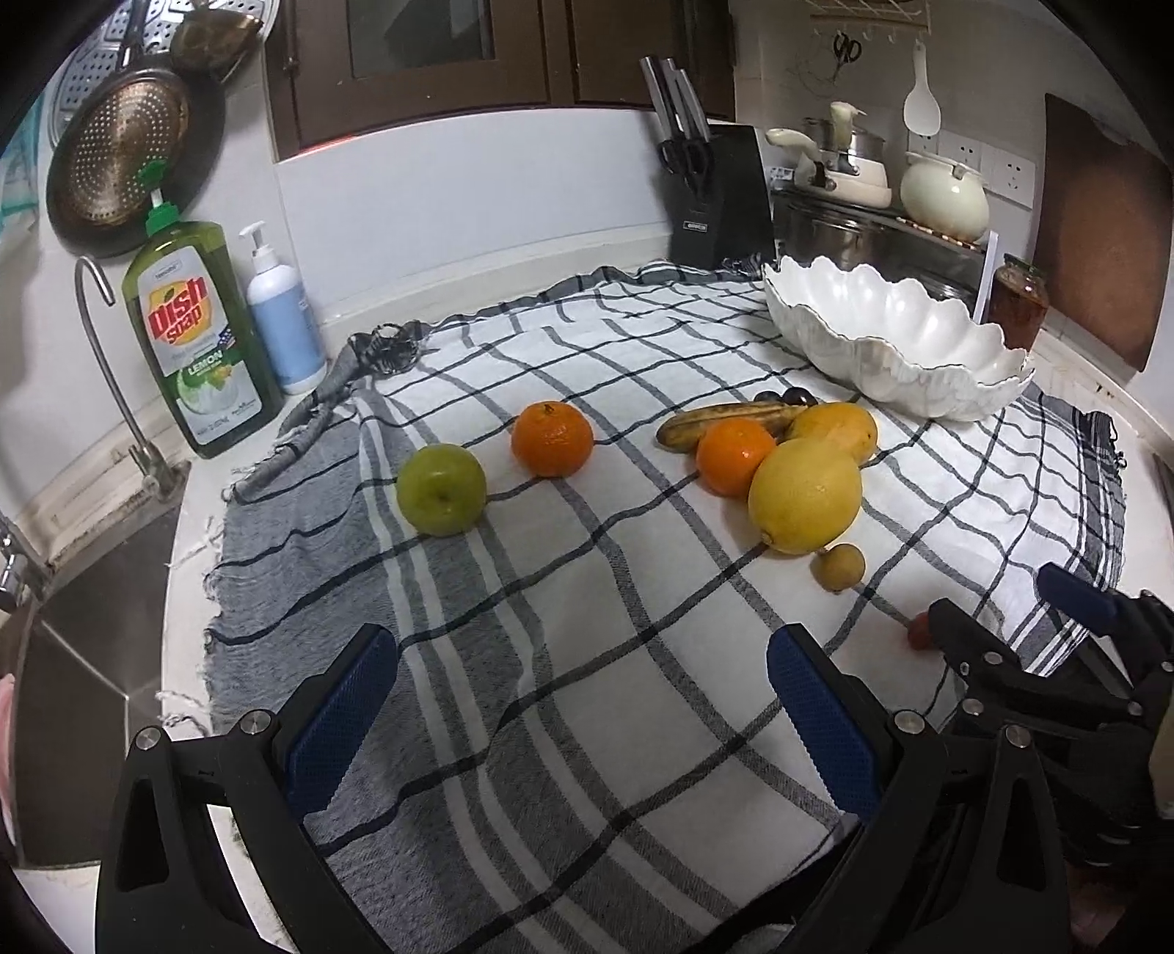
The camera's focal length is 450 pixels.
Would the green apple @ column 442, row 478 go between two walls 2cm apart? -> No.
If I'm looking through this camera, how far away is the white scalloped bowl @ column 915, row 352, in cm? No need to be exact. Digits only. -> 38
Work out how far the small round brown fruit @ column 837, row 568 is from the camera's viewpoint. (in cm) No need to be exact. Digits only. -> 19
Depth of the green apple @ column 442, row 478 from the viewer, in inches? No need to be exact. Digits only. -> 9
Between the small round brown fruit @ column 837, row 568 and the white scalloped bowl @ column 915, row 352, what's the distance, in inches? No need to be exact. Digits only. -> 14
